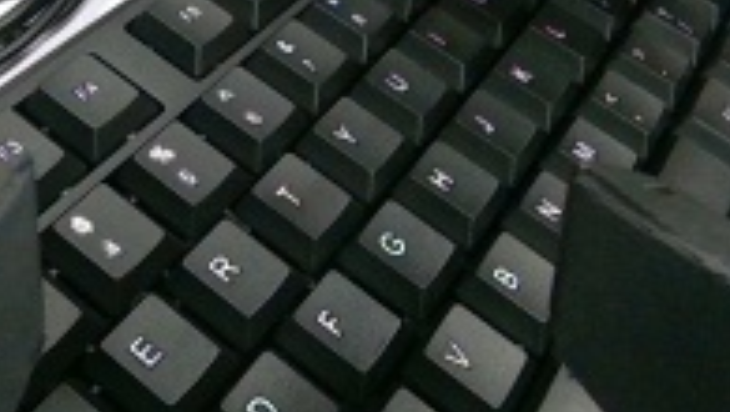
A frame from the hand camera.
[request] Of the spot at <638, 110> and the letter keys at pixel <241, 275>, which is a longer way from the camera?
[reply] spot at <638, 110>
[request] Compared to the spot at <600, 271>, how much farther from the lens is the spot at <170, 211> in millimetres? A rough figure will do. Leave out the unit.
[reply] 44
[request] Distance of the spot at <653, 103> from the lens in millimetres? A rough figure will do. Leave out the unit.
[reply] 186
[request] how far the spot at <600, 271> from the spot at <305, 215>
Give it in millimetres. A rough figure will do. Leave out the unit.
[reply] 61
